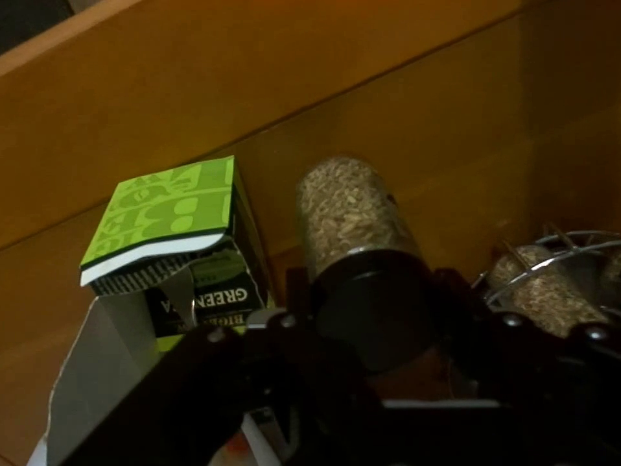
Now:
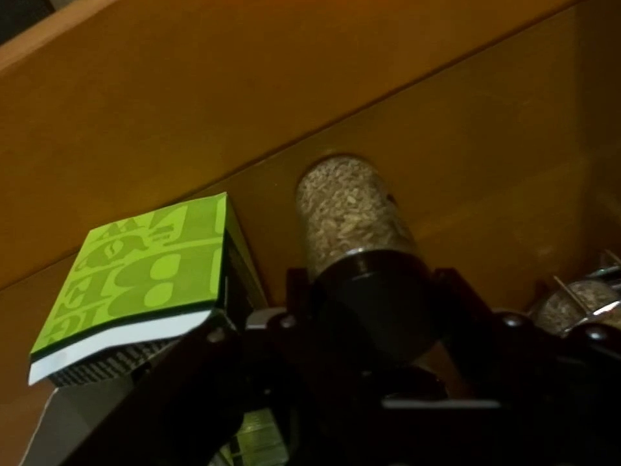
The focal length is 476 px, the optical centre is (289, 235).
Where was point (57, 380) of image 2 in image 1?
[98, 289]
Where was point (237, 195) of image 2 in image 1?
[242, 159]
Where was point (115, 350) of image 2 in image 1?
[149, 261]
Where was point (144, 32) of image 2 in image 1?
[175, 19]
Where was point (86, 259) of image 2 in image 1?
[118, 202]
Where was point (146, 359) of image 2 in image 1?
[169, 275]
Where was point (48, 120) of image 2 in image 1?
[92, 87]
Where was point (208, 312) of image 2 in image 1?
[220, 235]
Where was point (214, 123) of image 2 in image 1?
[227, 96]
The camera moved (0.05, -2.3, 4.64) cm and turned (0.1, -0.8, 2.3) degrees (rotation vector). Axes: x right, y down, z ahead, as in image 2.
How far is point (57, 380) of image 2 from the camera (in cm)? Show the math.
Same point in image 1: (98, 289)
Lens distortion: small
Corrected for the turn = (98, 289) rotated by (-0.1, 0.8, -2.3) degrees = (108, 297)
Shift in y = 297 - 380 = -83 px
Pixels from centre = 297 - 235 = 62 px
Depth = (focal length × move down - pixels from centre × move ahead) / shift = (476 × (-2.3) - 62 × 4.64) / (-83) = (-1094.8 - 287.68) / (-83) = -1382.48 / (-83) = 16.7 cm
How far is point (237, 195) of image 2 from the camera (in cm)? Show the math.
Same point in image 1: (242, 159)
Lens distortion: small
Corrected for the turn = (242, 159) rotated by (-0.1, 0.8, -2.3) degrees = (246, 162)
Shift in y = 162 - 195 = -33 px
Pixels from centre = 162 - 235 = -73 px
Depth = (focal length × move down - pixels from centre × move ahead) / shift = (476 × (-2.3) - (-73) × 4.64) / (-33) = (-1094.8 - (-338.72)) / (-33) = -756.08 / (-33) = 22.9 cm
